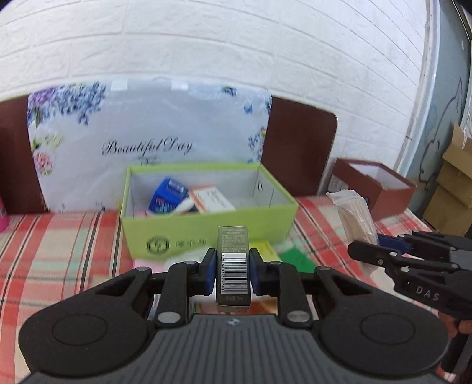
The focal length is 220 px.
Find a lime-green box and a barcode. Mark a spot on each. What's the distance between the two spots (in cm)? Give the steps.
Lime-green box: pixel (266, 208), depth: about 33.2 cm
Barcode: pixel (233, 263), depth: about 13.3 cm
Difference across the image: about 5.7 cm
Depth difference = 33.2 - 13.3 = 19.9 cm
Total distance = sqrt(difference across the image^2 + depth difference^2) = sqrt(5.7^2 + 19.9^2) = 20.7 cm
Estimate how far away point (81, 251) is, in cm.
29.5
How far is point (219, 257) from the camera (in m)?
0.136
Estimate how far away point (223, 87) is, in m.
0.369
